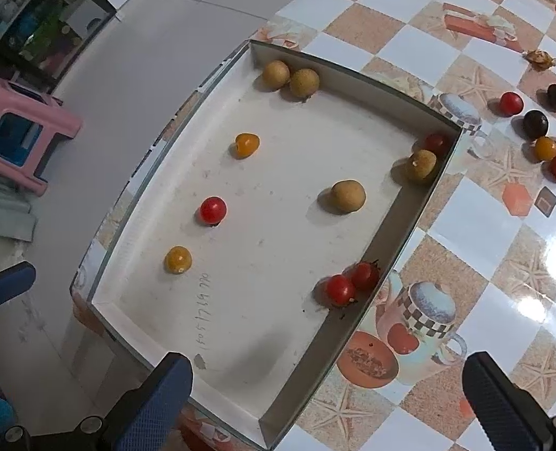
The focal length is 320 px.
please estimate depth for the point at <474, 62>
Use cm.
25.6

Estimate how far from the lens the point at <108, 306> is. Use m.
0.282

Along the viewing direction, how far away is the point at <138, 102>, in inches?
43.4

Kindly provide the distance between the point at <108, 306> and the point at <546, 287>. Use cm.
40.6

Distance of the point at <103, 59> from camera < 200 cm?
Yes.

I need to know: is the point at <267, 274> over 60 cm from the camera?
No.

